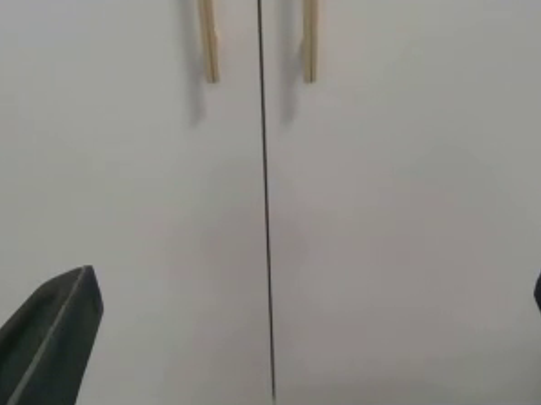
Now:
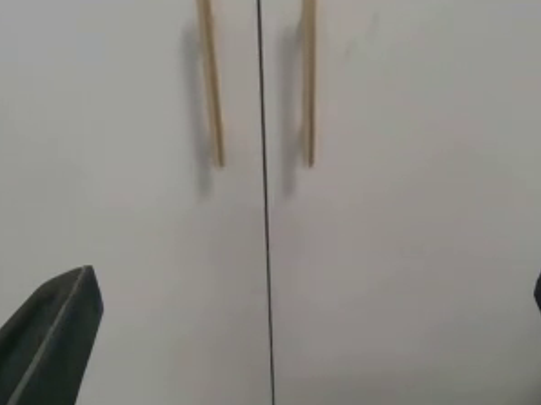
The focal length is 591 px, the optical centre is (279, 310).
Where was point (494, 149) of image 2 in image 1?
[510, 70]
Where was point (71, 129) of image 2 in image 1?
[50, 46]
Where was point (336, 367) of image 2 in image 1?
[339, 324]
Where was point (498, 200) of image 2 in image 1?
[513, 130]
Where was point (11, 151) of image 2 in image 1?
out of view
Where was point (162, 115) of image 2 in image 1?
[149, 29]
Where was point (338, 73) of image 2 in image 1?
out of view
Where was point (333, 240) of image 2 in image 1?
[335, 176]
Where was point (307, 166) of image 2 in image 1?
[307, 88]
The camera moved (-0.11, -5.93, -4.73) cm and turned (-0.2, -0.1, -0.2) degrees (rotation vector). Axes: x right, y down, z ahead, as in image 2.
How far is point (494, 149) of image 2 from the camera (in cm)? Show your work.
Match in image 1: (510, 70)
Lens distortion: small
Corrected for the turn = (510, 70) rotated by (0.2, 0.1, 0.2) degrees = (512, 68)
Disparity in y = 68 - 149 = -81 px
Pixels from centre = 68 - 310 = -242 px
Depth = (focal length * move down - pixels from centre * move ahead) / disparity = (591 * (-5.93) - (-242) * (-4.73)) / (-81) = (-3504.63 - 1144.66) / (-81) = -4649.29 / (-81) = 57.4 cm
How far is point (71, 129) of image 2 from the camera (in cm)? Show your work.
Match in image 1: (50, 46)
Lens distortion: small
Corrected for the turn = (50, 46) rotated by (0.2, 0.1, 0.2) degrees = (52, 43)
Disparity in y = 43 - 129 = -86 px
Pixels from centre = 43 - 310 = -267 px
Depth = (focal length * move down - pixels from centre * move ahead) / disparity = (591 * (-5.93) - (-267) * (-4.73)) / (-86) = (-3504.63 - 1262.91) / (-86) = -4767.54 / (-86) = 55.4 cm
